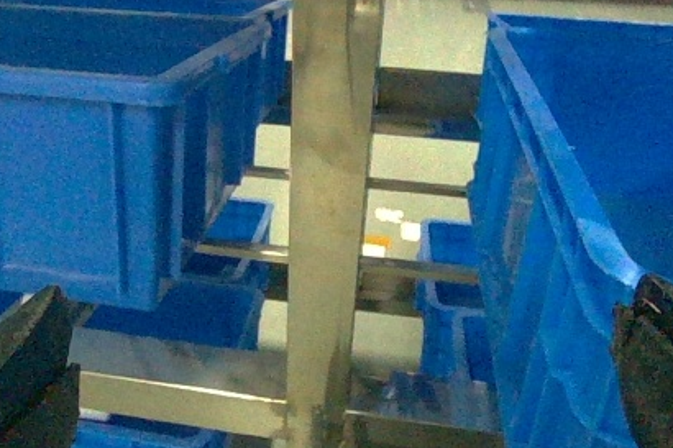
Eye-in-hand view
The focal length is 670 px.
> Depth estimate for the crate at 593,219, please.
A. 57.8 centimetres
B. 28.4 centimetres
B.
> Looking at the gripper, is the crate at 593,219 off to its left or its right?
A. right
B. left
A.
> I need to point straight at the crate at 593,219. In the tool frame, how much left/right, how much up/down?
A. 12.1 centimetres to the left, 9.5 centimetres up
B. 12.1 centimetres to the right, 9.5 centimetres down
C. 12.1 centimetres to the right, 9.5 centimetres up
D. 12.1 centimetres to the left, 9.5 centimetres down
B.
